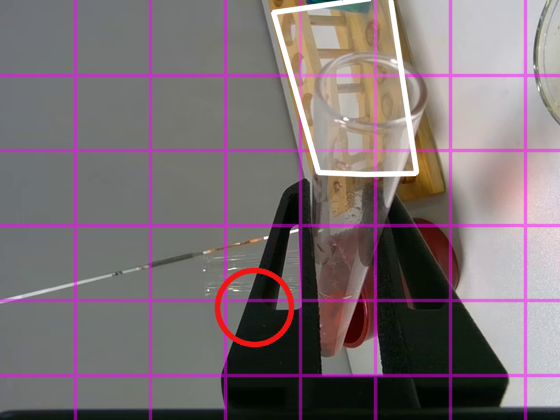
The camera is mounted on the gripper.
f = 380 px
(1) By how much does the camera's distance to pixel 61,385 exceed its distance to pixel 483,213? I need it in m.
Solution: Estimated 0.122 m.
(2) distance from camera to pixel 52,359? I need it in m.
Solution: The camera is 0.363 m from pixel 52,359.
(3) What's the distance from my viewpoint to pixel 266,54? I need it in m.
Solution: I'd estimate 0.478 m.
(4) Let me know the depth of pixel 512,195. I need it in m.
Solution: 0.219 m or so.
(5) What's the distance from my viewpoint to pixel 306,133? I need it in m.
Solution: About 0.260 m.
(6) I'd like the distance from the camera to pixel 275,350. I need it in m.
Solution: Maybe 0.074 m.
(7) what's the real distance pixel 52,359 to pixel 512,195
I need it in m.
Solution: The distance is about 0.408 m.
